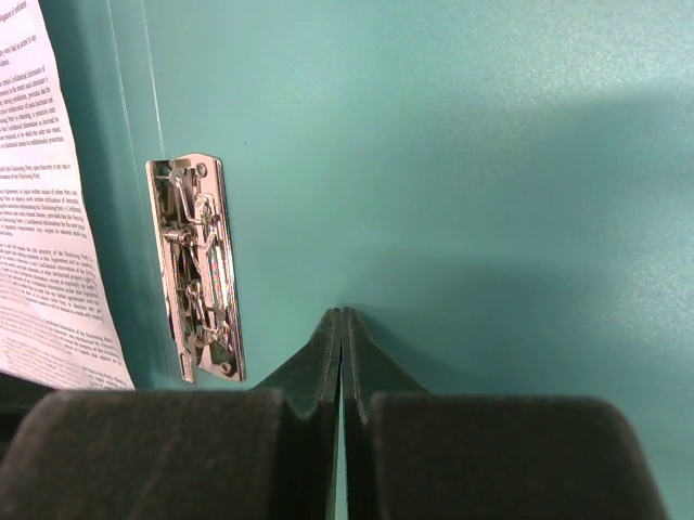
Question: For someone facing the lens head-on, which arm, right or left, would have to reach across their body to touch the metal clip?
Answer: left

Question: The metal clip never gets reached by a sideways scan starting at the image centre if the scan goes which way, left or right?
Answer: right

